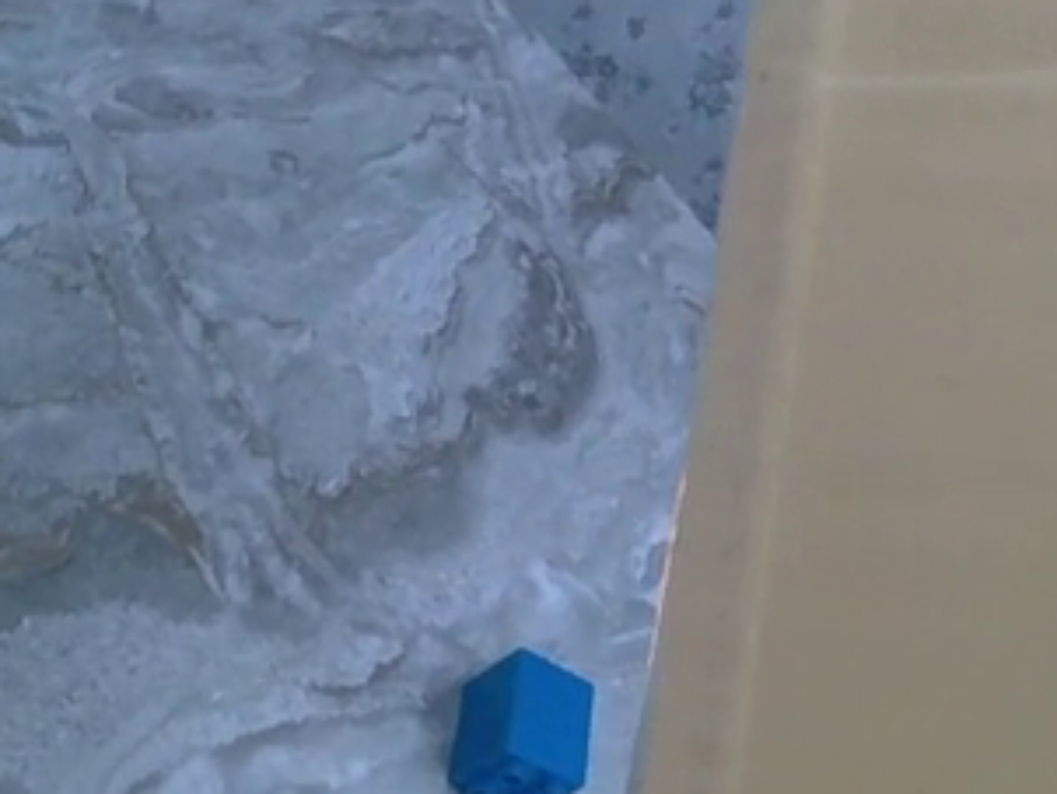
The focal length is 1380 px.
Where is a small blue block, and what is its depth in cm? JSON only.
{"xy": [526, 711], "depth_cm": 43.7}
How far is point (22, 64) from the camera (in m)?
0.480
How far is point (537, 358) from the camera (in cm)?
58.6
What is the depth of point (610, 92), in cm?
78.9
